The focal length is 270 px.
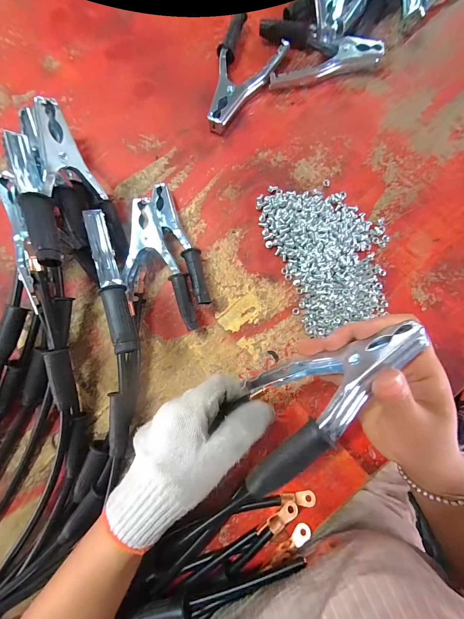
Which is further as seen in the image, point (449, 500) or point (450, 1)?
point (450, 1)

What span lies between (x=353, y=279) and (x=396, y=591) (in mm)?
249

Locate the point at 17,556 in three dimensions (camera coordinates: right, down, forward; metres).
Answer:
(-0.222, 0.255, 0.283)

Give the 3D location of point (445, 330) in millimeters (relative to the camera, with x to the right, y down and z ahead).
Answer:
(246, 25, 316)

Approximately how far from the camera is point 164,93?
1.127 feet

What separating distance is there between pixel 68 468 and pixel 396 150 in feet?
1.707

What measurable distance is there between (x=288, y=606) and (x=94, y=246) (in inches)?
12.66

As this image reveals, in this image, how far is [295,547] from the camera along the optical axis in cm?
28.2

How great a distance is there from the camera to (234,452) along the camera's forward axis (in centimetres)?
20.4

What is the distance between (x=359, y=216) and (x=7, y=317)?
402 millimetres

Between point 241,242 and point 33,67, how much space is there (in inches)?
14.00

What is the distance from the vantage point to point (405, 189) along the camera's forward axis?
1.077 ft

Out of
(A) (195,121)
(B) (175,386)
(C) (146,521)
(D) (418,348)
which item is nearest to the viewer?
(D) (418,348)

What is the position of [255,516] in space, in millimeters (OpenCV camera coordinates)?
(26, 224, 296)

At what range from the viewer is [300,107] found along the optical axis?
340 millimetres

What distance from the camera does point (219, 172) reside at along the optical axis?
33.2cm

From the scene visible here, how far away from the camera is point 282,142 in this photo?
336mm

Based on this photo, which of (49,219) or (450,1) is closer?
(49,219)

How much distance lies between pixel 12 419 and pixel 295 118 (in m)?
0.479

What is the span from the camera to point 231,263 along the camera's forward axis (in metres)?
0.320

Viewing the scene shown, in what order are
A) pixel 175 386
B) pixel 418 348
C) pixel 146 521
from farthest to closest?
pixel 175 386 → pixel 146 521 → pixel 418 348

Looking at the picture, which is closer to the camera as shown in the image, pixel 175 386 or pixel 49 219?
pixel 49 219

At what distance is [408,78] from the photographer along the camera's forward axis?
347mm
